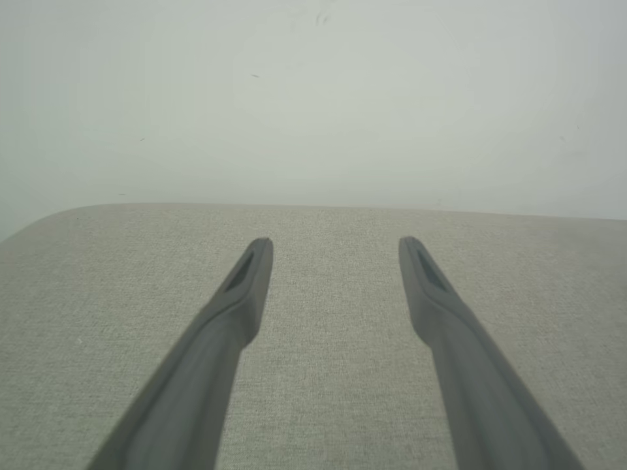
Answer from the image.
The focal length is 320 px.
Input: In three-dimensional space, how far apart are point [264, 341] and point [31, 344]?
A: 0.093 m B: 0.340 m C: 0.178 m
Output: C
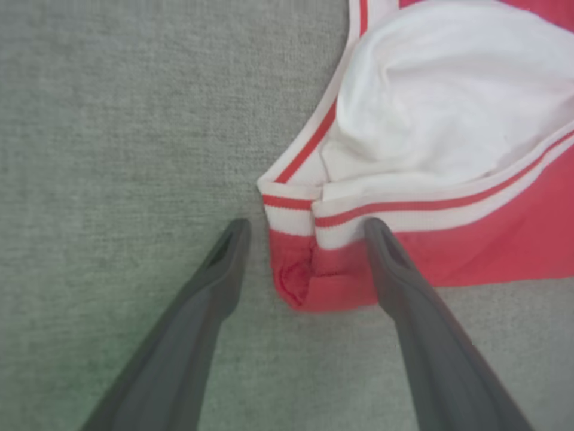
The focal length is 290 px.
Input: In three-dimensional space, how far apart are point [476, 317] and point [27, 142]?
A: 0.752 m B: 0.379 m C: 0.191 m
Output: C
